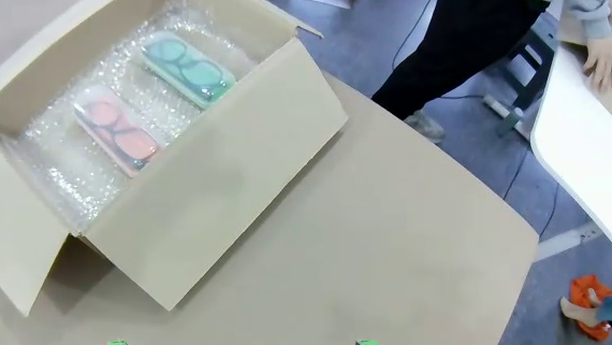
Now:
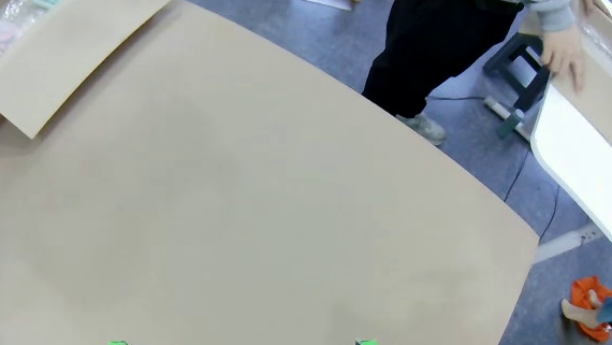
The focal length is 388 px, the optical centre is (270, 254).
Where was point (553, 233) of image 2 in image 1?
[552, 232]
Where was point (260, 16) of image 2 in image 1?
hidden
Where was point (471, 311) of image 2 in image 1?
[471, 310]
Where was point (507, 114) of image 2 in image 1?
[506, 112]
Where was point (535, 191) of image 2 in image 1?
[534, 190]
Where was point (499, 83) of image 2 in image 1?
[499, 81]
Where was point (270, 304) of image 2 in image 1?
[269, 304]
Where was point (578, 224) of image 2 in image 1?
[577, 222]
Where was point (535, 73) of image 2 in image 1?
[534, 72]
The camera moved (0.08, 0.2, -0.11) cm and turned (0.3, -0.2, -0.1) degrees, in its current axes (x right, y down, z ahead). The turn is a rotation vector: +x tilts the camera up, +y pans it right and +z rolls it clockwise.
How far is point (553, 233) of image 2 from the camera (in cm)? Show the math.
Same point in image 1: (552, 232)
Lens distortion: too large to triangulate
Depth ≈ 148.9 cm
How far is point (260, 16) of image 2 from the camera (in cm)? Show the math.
Same point in image 1: hidden, so can't triangulate
Depth ≈ 168.8 cm
